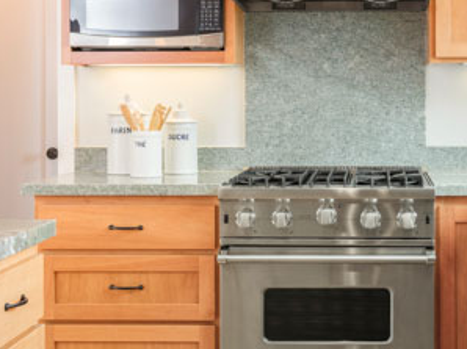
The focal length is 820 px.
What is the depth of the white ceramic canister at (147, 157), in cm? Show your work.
Opposite edges: (145, 130), (145, 179)
Real size ≈ 18.8 cm
Size in pixels = 179 - 130 = 49 px
Distance from the camera = focal length · real size / size in pixels = 820 · 18.8 / 49 = 314.6 cm
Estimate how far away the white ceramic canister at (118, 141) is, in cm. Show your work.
Opposite edges: (119, 113), (117, 176)
Real size ≈ 24.7 cm
Size in pixels = √((119 - 117)² + (176 - 113)²) = 63 px
Distance from the camera = focal length · real size / size in pixels = 820 · 24.7 / 63 = 321.5 cm
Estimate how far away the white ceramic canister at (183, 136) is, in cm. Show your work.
Opposite edges: (180, 104), (181, 177)
Real size ≈ 28.3 cm
Size in pixels = √((181 - 180)² + (177 - 104)²) = 73 px
Distance from the camera = focal length · real size / size in pixels = 820 · 28.3 / 73 = 317.9 cm
